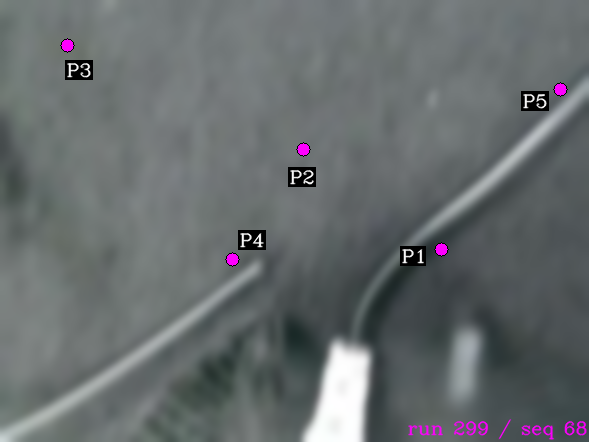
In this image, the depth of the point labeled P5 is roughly 10.4 cm.
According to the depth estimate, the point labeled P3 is 11.2 cm from the camera.
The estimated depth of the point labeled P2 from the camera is 11.1 cm.
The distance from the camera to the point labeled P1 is 11.2 cm.
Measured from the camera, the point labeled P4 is 11.7 cm away.
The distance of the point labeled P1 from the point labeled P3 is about 7.4 cm.
